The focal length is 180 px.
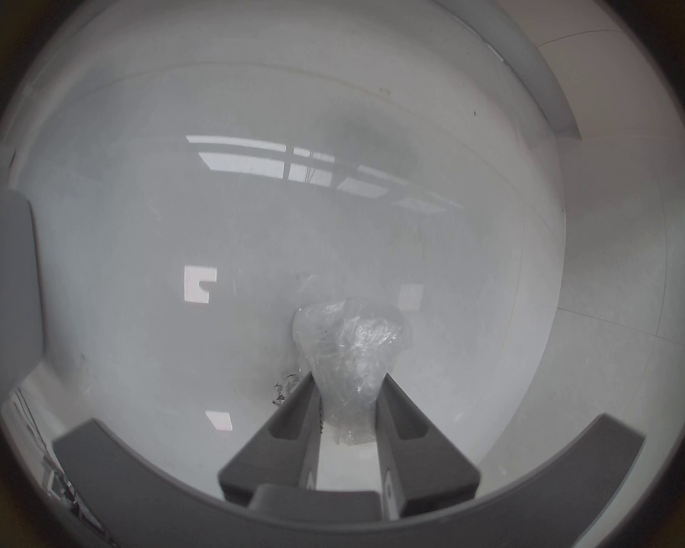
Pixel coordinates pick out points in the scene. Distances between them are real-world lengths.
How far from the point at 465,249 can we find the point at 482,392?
256 mm

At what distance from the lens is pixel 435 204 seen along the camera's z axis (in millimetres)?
138

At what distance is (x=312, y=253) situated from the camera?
0.112 m

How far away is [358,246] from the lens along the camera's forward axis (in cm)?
12.1

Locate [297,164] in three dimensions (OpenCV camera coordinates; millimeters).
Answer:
(-27, -66, 101)

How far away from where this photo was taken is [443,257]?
148 millimetres

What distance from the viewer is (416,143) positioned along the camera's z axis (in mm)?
126

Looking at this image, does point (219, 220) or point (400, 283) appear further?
point (400, 283)

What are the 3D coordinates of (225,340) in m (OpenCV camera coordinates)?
(-0.073, 0.041, 0.100)

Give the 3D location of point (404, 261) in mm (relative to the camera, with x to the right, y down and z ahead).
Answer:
(47, -10, 135)

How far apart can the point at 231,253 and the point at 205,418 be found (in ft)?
0.421

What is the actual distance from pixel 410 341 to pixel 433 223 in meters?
0.100

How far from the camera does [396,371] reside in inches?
5.84

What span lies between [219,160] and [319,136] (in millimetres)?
64

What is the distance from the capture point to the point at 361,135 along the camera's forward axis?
0.111m

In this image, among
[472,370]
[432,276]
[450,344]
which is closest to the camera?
[432,276]

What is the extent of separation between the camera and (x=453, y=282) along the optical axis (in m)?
0.156

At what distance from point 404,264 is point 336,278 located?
0.054 metres

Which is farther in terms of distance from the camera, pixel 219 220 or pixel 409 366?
pixel 409 366

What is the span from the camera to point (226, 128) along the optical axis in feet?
0.270

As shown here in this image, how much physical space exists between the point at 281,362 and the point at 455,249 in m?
0.170

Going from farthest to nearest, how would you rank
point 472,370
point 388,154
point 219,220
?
1. point 472,370
2. point 388,154
3. point 219,220

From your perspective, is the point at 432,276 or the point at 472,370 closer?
the point at 432,276
